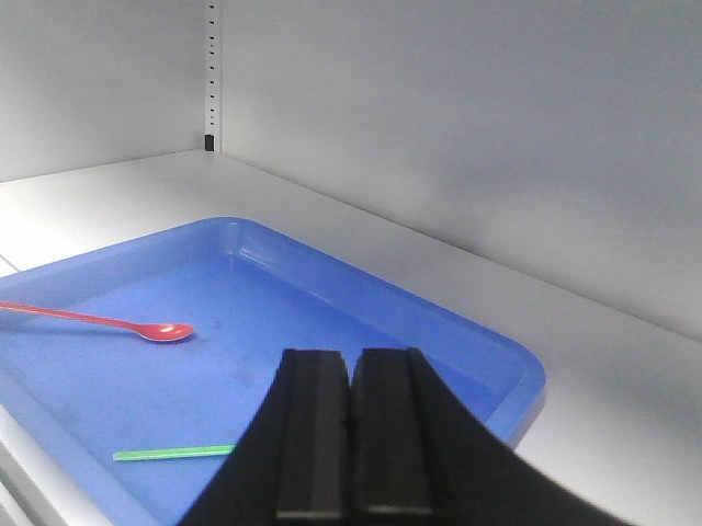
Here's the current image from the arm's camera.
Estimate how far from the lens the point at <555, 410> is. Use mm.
370 mm or so.
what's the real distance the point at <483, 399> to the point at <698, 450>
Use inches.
~5.5 in
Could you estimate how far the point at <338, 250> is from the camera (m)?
I'd say 0.558 m.
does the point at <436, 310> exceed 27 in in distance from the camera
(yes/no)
No.
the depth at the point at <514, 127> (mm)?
533 mm or so.
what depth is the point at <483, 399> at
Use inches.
It's roughly 14.3 in from the lens.
